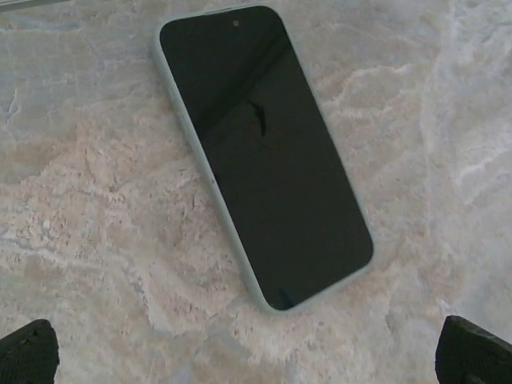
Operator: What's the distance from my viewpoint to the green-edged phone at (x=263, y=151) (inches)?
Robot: ~7.6 in.
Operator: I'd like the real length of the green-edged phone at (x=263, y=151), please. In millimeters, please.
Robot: ~146 mm.
